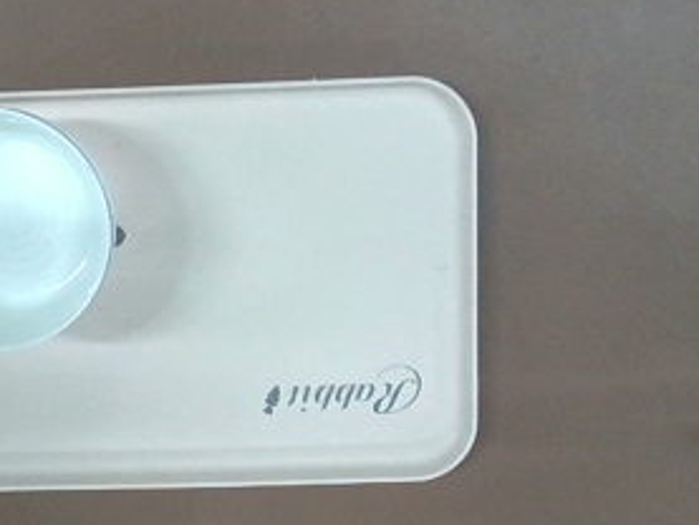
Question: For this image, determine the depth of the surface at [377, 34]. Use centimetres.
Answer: 51.3 cm

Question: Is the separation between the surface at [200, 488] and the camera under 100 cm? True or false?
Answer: True

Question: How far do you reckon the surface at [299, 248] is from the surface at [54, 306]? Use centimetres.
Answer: 13.3 cm

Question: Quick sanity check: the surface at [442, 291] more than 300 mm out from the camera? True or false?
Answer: True

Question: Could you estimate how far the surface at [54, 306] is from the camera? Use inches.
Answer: 19.3 in

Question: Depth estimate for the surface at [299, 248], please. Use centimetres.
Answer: 53.0 cm

